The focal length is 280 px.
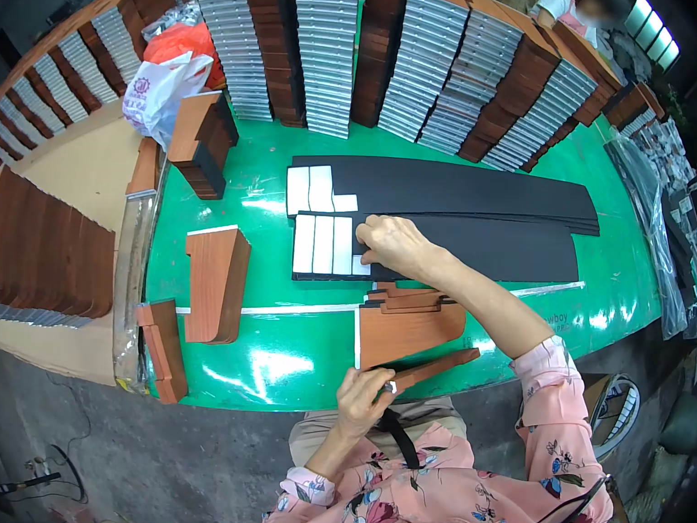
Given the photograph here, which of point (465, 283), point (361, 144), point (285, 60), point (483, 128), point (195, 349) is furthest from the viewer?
point (361, 144)

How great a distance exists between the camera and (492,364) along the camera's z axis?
16.11 inches

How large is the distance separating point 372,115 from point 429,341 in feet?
1.319

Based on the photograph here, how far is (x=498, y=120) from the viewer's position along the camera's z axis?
1.257ft

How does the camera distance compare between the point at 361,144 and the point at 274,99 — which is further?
the point at 361,144

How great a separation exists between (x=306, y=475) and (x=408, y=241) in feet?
1.138

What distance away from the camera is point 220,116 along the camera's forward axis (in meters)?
0.400

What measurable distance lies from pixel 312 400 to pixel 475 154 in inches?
20.70

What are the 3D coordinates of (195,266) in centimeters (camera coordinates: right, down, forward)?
(-20.3, 0.6, 33.2)

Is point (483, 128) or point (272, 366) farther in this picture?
point (483, 128)

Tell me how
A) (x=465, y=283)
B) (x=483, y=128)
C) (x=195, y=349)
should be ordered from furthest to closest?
(x=483, y=128) > (x=195, y=349) > (x=465, y=283)

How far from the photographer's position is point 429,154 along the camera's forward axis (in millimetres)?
499

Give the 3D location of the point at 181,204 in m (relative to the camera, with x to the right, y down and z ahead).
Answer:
(-0.311, -0.108, 0.447)

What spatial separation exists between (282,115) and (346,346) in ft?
1.409

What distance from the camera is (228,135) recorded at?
45.2cm

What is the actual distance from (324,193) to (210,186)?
188mm

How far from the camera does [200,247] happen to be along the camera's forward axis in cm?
34.0

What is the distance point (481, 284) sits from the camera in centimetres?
28.9

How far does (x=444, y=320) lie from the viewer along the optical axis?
1.184ft

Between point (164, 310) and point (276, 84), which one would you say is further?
point (276, 84)

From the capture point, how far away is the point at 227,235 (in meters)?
0.347

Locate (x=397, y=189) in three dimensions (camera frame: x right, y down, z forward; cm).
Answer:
(8.3, -12.0, 45.3)

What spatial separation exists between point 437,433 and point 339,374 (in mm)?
239
